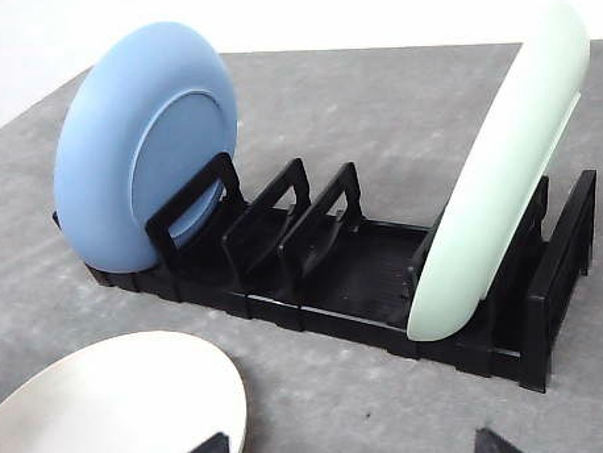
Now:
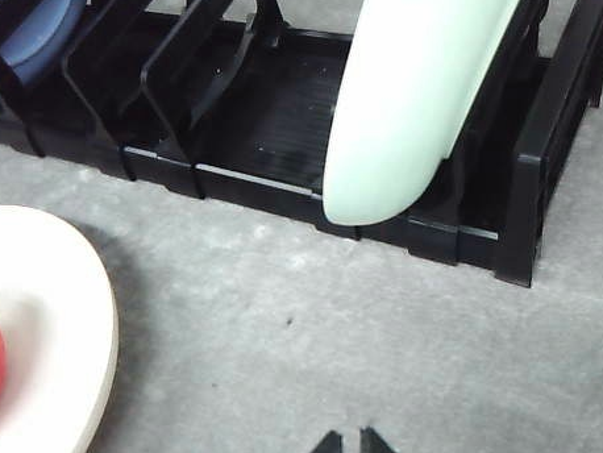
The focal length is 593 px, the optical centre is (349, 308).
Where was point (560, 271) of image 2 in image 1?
[565, 382]
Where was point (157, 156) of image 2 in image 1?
[272, 300]
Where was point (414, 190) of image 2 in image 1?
[464, 317]
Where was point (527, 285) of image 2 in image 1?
[542, 391]
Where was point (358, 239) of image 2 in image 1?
[418, 358]
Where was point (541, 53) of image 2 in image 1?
[543, 238]
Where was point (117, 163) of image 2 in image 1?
[241, 306]
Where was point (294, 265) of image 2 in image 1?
[370, 376]
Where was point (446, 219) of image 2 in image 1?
[483, 342]
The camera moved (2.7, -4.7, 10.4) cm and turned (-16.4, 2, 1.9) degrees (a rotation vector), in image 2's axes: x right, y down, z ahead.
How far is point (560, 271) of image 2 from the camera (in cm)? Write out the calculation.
Match in image 1: (565, 382)
Lens distortion: small
With the camera's turn undone = (565, 382) rotated by (16.4, -2, -1.9) degrees = (543, 204)
Parallax in y = 204 - 271 = -67 px
Pixels from centre = 204 - 308 = -104 px
Depth = (focal length * move down - pixels from centre * move ahead) / parallax = (593 * (-4.7) - (-104) * 10.4) / (-67) = (-2787.1 - (-1081.6)) / (-67) = -1705.5 / (-67) = 25.5 cm
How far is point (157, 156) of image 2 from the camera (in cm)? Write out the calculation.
Match in image 1: (272, 300)
Lens distortion: small
With the camera's turn undone = (272, 300) rotated by (16.4, -2, -1.9) degrees = (243, 127)
Parallax in x = 243 - 157 = 86 px
Pixels from centre = 243 - 349 = -106 px
Depth = (focal length * move right - pixels from centre * move ahead) / parallax = (593 * 2.7 - (-106) * 10.4) / 86 = (1601.1 - (-1102.4)) / 86 = 2703.5 / 86 = 31.4 cm
